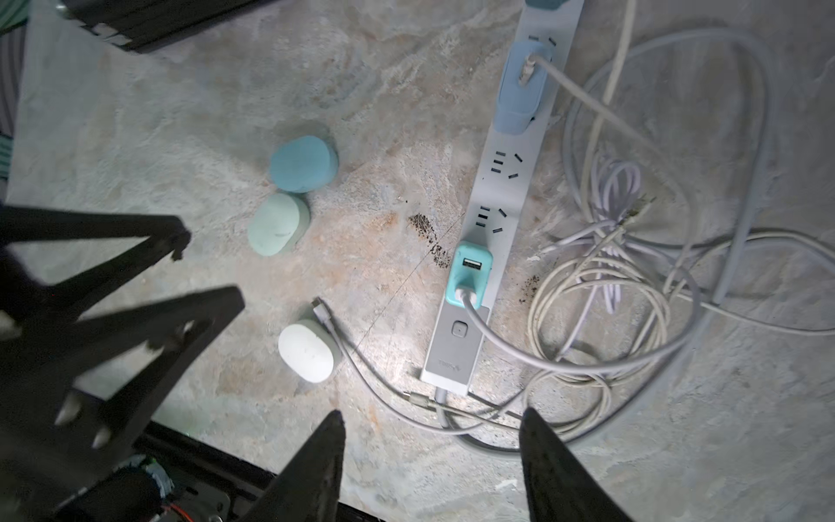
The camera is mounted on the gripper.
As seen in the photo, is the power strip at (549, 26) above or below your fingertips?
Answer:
above
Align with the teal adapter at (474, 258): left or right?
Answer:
right
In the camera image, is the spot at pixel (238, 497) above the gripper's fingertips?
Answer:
no
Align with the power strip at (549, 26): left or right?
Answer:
right
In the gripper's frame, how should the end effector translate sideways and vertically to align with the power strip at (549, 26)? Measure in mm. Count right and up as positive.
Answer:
92, 136
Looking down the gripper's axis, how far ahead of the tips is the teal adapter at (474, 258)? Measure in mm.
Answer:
113
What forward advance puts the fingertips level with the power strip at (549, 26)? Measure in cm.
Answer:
21.1
